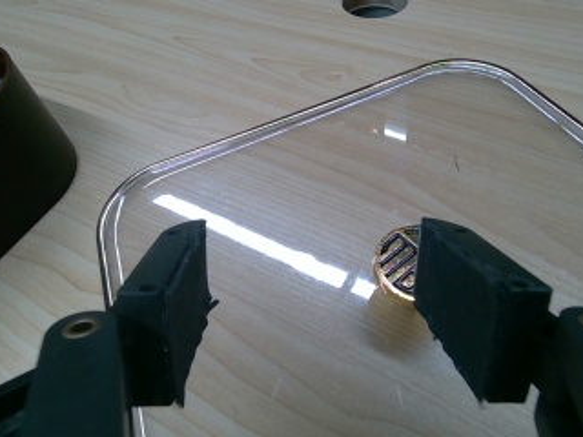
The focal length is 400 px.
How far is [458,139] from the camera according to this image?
0.713 feet

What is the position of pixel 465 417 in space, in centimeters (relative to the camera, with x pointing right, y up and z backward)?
(6.1, -7.0, -14.1)

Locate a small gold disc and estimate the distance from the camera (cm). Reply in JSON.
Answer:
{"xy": [396, 261], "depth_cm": 14.6}

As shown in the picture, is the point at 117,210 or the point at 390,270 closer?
the point at 390,270

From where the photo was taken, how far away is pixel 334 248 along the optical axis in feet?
0.609

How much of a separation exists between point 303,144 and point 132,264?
11.1cm

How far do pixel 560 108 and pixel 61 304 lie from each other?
0.277 metres

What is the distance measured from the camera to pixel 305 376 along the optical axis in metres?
0.154

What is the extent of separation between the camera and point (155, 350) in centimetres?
6.9

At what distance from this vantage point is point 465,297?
79 mm

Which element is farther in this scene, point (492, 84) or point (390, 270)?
point (492, 84)

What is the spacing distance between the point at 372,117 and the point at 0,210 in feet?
0.665

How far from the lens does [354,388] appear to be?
15.0cm

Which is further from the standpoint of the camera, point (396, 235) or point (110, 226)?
point (110, 226)

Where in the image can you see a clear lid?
(476, 128)

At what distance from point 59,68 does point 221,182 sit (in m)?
0.188

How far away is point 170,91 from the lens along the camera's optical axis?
26.5cm

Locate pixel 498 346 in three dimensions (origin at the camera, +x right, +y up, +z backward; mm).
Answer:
(36, -23, -71)

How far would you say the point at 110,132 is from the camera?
248 millimetres
